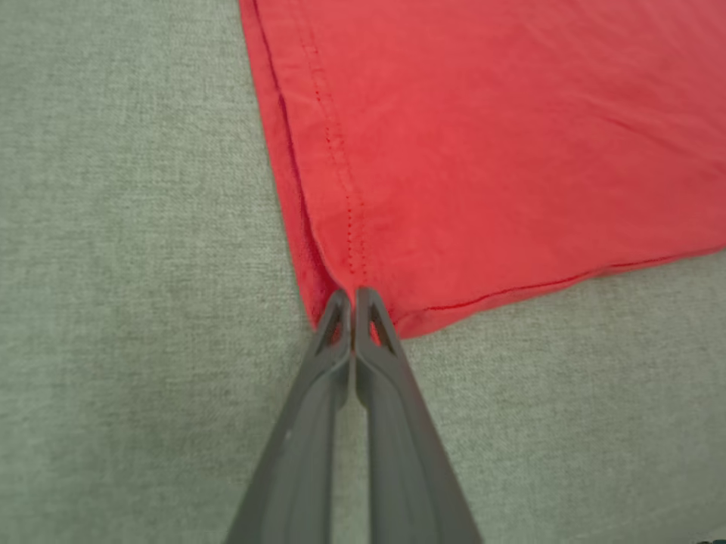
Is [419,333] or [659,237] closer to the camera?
[419,333]

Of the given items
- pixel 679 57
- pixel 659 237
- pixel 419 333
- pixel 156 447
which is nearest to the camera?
pixel 156 447

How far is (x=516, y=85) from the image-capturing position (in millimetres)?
146

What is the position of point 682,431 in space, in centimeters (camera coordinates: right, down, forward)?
(11.3, 5.7, 13.2)

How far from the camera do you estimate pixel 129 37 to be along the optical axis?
0.112 metres

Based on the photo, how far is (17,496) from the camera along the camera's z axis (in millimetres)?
78

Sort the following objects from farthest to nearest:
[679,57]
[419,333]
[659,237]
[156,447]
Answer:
[679,57], [659,237], [419,333], [156,447]

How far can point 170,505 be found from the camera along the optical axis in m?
0.087

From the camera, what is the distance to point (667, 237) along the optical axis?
0.469 feet

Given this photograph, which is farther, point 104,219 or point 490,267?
point 490,267

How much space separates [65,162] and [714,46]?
12.06 inches

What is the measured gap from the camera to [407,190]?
12.0 cm

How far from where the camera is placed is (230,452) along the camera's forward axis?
0.301 ft

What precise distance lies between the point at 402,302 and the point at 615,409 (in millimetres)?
82

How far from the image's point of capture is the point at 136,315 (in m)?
0.091

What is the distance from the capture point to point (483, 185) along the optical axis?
129mm

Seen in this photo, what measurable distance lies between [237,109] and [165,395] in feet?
0.281

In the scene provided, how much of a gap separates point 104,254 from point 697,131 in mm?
240

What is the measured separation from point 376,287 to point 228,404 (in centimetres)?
5.1

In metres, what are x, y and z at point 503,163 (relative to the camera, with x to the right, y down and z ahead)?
(0.051, -0.039, 0.134)

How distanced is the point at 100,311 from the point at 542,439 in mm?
130

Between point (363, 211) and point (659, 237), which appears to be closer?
point (363, 211)

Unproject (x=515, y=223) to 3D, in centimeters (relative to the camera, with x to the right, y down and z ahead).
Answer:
(5.2, -1.7, 12.8)
